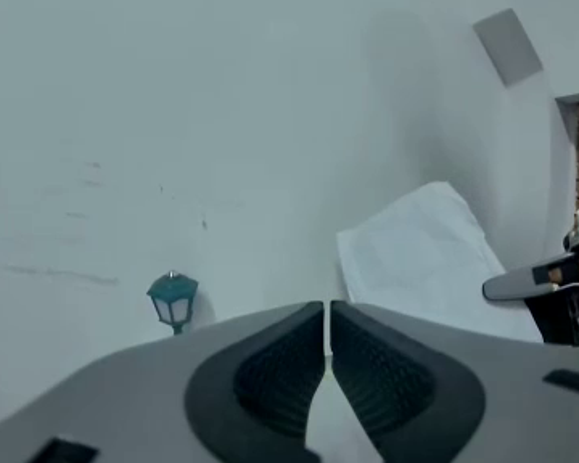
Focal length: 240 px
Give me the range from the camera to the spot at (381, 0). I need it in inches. approx. 15.5 in
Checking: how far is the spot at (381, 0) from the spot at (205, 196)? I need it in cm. approx. 61.1 cm
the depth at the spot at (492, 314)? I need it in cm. approx. 21.7 cm
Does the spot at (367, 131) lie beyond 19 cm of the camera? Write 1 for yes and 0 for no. 1
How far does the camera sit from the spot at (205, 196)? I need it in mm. approx. 418 mm
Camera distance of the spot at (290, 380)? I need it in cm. approx. 9.0 cm
